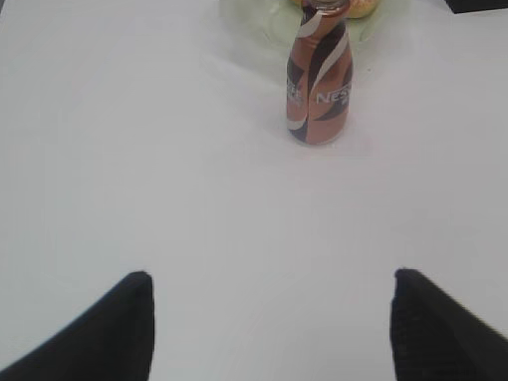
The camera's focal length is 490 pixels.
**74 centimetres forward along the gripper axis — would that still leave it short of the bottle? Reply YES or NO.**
NO.

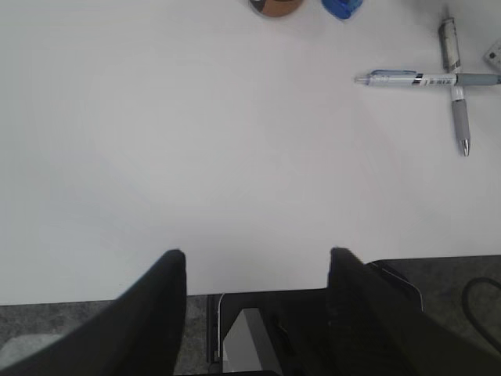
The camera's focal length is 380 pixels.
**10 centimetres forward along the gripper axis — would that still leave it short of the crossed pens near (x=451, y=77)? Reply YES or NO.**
YES.

